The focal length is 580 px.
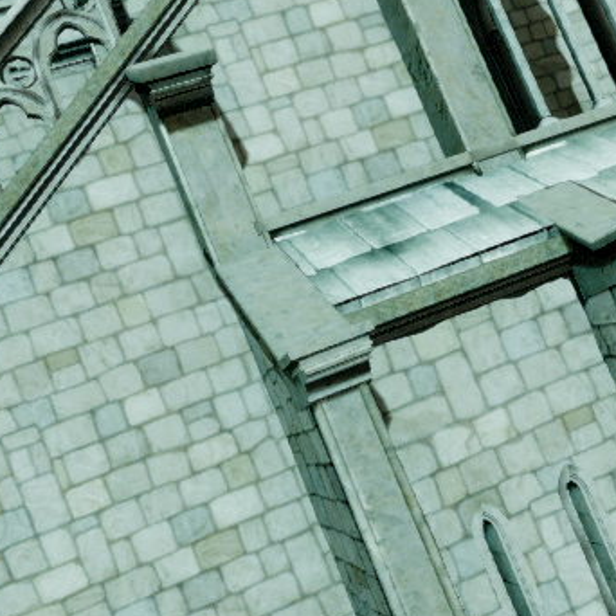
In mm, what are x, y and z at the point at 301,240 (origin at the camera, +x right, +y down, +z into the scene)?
(-88, -648, 6197)

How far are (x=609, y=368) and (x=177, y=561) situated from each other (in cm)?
472

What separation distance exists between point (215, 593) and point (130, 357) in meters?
2.60

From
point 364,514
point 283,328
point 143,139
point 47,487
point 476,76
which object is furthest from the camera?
point 476,76

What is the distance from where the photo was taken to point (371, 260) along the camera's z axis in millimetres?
5783

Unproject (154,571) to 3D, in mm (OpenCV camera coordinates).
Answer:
(-1559, 2668, 5363)

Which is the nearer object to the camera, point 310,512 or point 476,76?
point 310,512

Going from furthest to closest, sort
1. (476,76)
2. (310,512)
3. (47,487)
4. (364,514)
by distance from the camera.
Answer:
(476,76)
(310,512)
(47,487)
(364,514)

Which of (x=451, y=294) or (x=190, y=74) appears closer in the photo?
(x=451, y=294)

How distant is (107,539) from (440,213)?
4773mm

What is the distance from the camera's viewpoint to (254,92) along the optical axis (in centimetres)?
713

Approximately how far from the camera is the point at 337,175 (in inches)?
278

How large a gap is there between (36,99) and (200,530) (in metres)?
4.89

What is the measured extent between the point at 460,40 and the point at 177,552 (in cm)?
651

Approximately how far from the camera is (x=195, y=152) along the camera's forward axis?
248 inches

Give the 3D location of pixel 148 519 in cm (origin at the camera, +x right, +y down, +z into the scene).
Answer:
(-163, 216, 550)

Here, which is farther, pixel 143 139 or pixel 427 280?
pixel 143 139

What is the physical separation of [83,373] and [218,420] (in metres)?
1.48

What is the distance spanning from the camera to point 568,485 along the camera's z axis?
569 centimetres

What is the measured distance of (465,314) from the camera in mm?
5762

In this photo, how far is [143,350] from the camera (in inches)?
236

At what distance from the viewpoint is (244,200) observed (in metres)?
6.26

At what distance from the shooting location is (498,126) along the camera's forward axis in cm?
717
